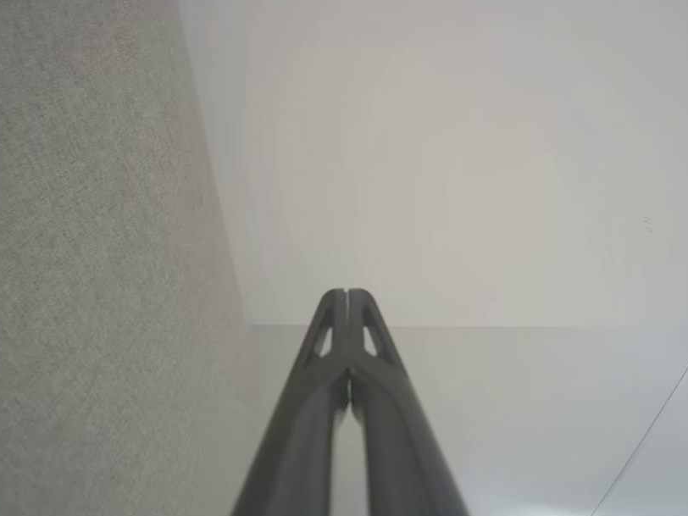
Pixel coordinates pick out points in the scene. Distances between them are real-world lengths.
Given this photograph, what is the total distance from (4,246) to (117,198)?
0.07 meters

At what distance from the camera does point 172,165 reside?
283mm

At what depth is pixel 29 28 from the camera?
0.16m

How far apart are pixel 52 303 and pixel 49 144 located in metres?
0.07

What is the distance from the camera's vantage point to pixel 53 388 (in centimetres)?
18.3

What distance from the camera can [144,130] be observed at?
0.815 ft

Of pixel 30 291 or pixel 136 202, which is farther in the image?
pixel 136 202

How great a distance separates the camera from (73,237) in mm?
191

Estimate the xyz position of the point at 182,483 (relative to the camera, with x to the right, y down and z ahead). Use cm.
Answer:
(-11.0, 15.4, 29.3)

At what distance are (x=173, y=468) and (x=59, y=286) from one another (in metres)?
0.16

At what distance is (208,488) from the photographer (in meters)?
0.33

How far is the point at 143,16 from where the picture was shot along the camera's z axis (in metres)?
0.25

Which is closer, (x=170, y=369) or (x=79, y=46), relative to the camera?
(x=79, y=46)

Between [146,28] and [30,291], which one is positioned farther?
[146,28]

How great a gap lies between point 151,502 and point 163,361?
0.08m

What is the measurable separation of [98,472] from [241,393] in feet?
0.67

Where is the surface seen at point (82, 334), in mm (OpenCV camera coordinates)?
(-123, 36, 199)

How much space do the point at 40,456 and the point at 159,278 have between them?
4.47 inches

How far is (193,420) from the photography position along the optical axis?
30.7 centimetres

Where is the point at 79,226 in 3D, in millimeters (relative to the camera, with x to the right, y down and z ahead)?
(-124, -15, 195)

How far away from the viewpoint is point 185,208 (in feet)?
0.99
